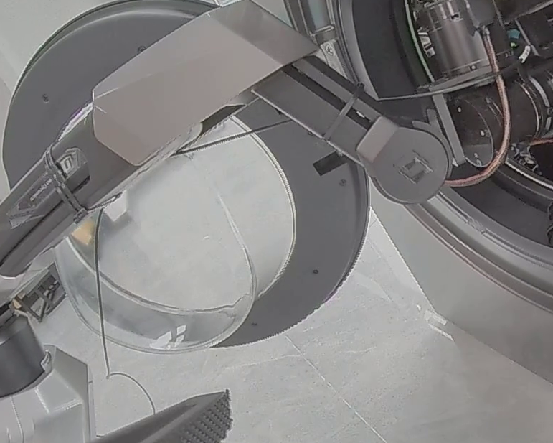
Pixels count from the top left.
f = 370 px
How far would I have to move to get from point (x=412, y=237) to point (x=367, y=349) in a straight line? Answer in centimeters. Number only.
33.1
Now determine: point (x=429, y=412) or point (x=149, y=41), which is farther from the camera?
point (x=429, y=412)
Tell me the distance from the viewpoint to point (x=412, y=237). Answer in centimeters. Number only.
46.6
So how far is point (x=149, y=41) from point (x=125, y=405)? Answer in centimeters. Number only.
103.5
